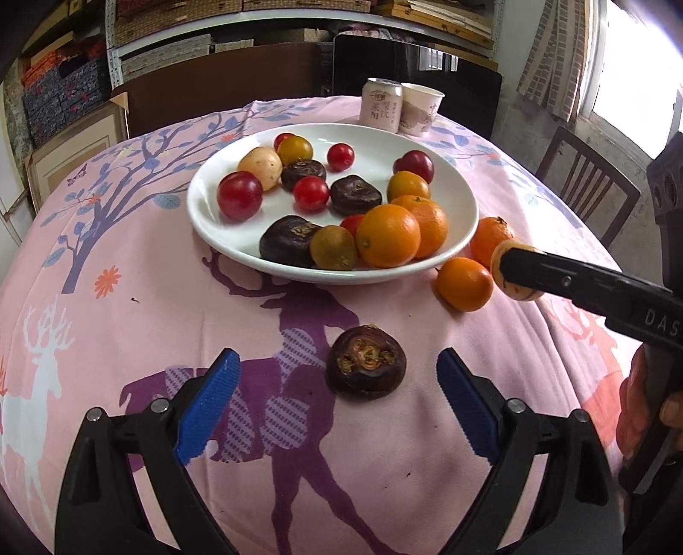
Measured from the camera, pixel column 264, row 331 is 6.0 inches away.
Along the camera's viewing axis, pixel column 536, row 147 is 40.0 inches out.
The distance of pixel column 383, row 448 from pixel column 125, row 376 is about 6.4 inches.
